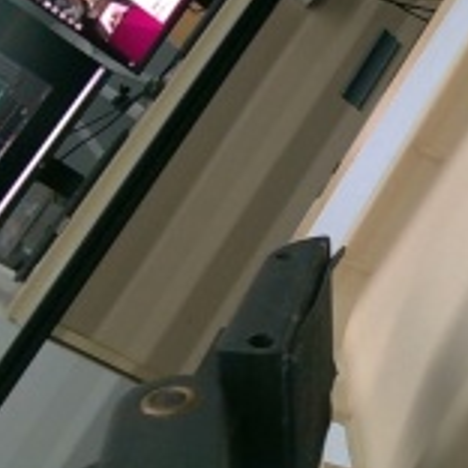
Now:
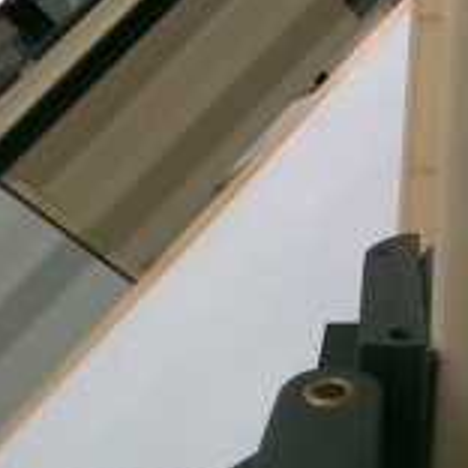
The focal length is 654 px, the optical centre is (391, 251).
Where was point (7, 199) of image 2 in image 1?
[62, 352]
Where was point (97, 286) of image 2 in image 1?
hidden
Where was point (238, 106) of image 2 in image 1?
[262, 217]
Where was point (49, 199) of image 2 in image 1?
[100, 344]
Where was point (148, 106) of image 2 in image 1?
[178, 236]
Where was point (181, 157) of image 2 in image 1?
[218, 277]
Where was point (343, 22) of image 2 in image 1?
[346, 117]
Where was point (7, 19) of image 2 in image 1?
[40, 182]
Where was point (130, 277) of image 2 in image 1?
hidden
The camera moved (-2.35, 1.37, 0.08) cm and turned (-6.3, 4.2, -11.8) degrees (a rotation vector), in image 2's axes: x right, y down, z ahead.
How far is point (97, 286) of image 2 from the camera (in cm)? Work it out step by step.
Match in image 1: hidden, so can't triangulate
Depth ≈ 142.2 cm
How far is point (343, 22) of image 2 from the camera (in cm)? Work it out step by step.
Match in image 1: (346, 117)
Lens distortion: small
Without the rotation = (346, 117) rotated by (6.3, -4.2, 11.8) degrees = (333, 28)
Shift in x = 333 - 343 = -10 px
Pixels from centre = 333 - 391 = -58 px
Depth = (focal length * move right - pixels from centre * move ahead) / shift = (654 * (-2.35) - (-58) * 0.08) / (-10) = (-1536.9 - (-4.64)) / (-10) = -1532.26 / (-10) = 153.2 cm
